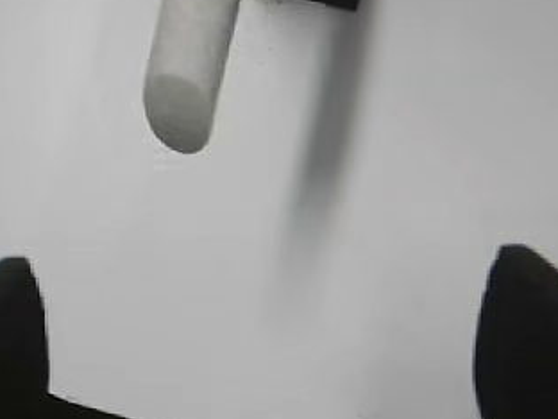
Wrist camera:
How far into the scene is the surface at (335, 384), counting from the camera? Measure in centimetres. approx. 36.1 cm
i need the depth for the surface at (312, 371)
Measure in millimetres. approx. 361 mm
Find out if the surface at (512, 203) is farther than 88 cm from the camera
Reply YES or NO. NO
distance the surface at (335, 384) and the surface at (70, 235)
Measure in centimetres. approx. 12.4 cm
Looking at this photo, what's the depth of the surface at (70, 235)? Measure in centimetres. approx. 36.4 cm
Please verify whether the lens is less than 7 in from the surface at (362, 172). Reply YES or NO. NO
